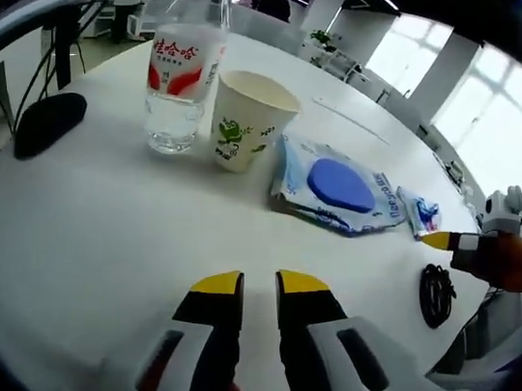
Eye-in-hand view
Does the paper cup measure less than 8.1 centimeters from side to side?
Yes.

